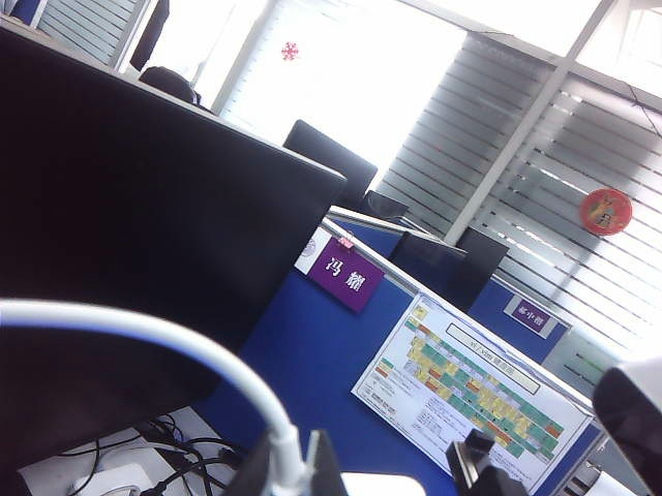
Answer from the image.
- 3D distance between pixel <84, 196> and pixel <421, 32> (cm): 213
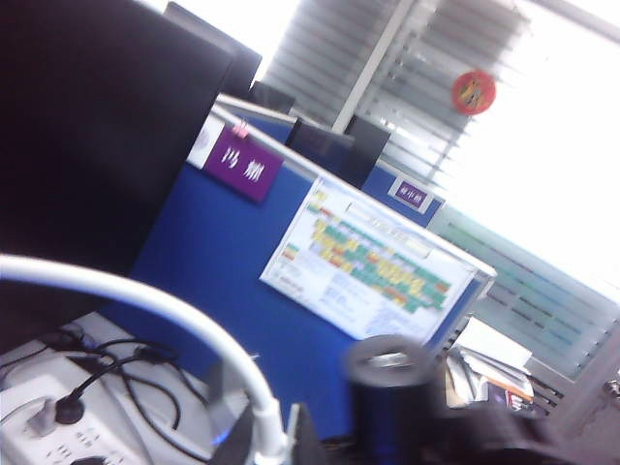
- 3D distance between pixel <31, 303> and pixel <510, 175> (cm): 175
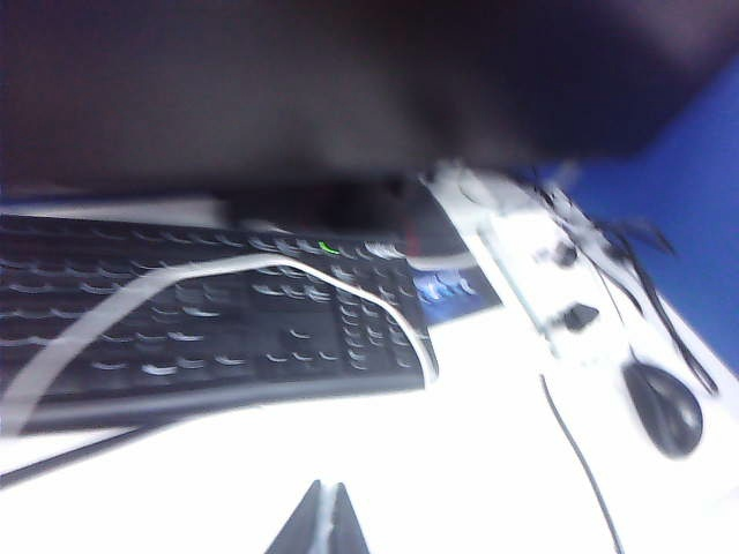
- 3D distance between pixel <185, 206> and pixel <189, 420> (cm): 20
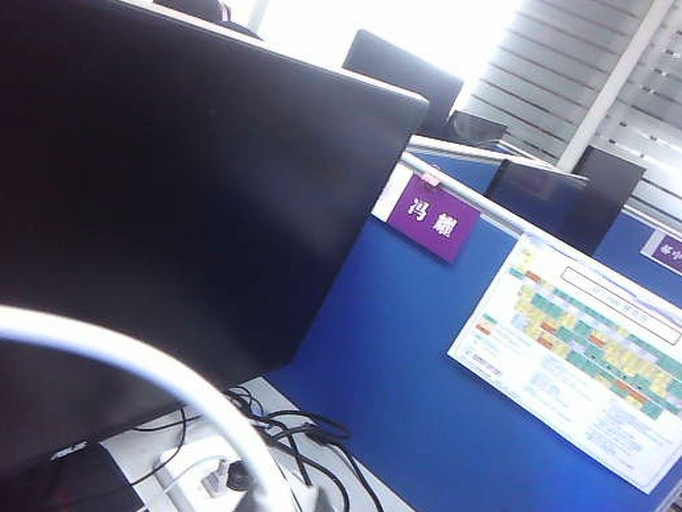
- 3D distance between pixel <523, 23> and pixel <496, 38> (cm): 10
